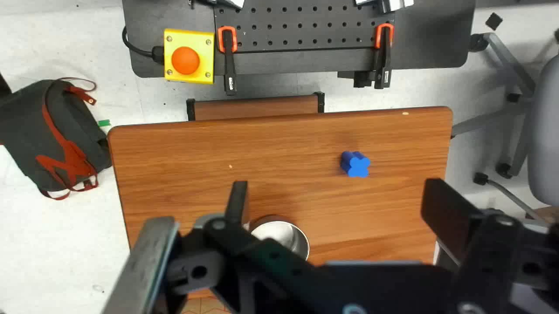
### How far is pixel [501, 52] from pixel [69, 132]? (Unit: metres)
It's about 1.548 m.

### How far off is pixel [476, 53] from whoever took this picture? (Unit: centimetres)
Roughly 124.0 cm from the viewpoint.

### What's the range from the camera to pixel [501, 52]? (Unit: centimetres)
115.9 cm.

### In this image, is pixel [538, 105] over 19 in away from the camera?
Yes

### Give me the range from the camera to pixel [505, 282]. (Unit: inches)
Looks like 3.2 in.

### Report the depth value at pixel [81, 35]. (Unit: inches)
42.8 in.

